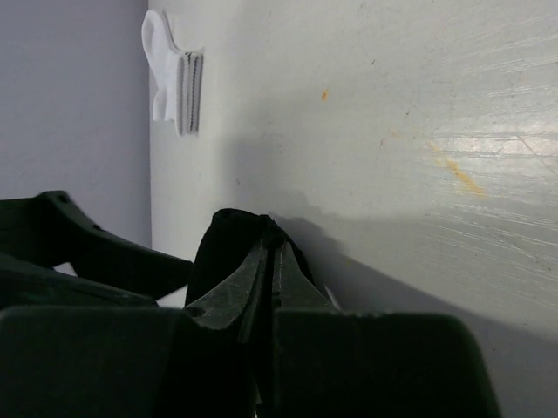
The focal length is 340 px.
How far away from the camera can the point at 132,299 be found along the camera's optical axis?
161 mm

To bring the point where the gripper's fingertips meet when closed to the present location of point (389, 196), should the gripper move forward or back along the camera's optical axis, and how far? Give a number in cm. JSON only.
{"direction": "back", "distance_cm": 4.0}

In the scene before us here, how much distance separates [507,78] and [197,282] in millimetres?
160

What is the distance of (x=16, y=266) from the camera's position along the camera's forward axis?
0.157m

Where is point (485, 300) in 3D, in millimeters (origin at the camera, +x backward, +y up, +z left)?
(-83, -23, -48)

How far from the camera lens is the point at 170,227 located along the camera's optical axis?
0.489 m

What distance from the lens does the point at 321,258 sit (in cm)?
14.6

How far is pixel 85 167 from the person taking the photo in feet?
2.144

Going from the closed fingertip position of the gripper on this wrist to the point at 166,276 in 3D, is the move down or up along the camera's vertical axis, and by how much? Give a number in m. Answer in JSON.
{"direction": "down", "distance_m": 0.027}

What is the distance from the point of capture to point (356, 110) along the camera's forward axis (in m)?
0.122

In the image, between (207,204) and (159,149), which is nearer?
(207,204)

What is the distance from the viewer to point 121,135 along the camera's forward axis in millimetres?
673

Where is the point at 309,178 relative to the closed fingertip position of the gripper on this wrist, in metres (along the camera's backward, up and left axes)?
(-0.003, 0.031, -0.016)

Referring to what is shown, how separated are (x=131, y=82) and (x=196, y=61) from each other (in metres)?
0.438

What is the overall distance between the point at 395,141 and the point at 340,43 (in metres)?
0.049

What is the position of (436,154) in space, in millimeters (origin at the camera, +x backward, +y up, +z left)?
(-93, 14, -41)

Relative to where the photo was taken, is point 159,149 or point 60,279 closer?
point 60,279

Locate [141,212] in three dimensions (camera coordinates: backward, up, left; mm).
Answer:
(-710, -12, 300)

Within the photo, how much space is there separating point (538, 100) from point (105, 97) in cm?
73.0

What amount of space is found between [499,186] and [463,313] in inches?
1.33

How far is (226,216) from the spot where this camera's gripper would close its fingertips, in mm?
42

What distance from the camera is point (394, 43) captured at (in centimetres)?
10.5

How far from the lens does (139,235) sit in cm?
71.6

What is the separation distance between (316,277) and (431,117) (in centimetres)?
8.3

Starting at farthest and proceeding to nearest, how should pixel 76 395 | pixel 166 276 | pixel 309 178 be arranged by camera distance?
pixel 166 276
pixel 309 178
pixel 76 395

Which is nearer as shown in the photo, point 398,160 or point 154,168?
point 398,160

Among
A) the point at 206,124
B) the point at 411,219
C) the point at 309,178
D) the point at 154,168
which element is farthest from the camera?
the point at 154,168
